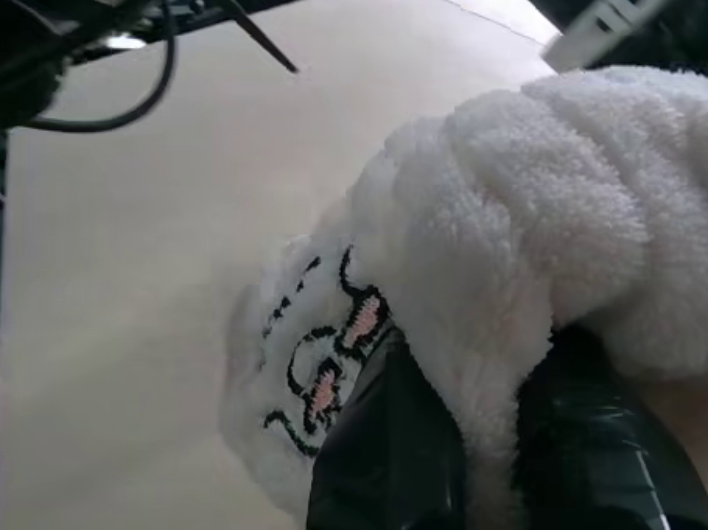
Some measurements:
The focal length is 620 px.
What distance is point 707,224 from the camera at in cm?
Answer:
7 centimetres.
the depth at the towel located at 599,244 in cm?
Answer:
6 centimetres.
What depth would a depth sensor at the camera report for point 702,283 in cm?
Answer:
6 centimetres.
In this picture, how far from the camera is point 434,361 in cm?
Answer:
7 centimetres.
I'd like the distance from the camera to point 550,421. Report lengths in cm.
Answer:
6 centimetres.
I need to know: is point 411,370 over 9 centimetres from the camera? Answer yes or no.
Answer:
No.
Depth reading at point 459,112 in cm?
Answer:
8 centimetres.
How far does the camera sit from point 702,148 in cm?
Answer:
7 centimetres.
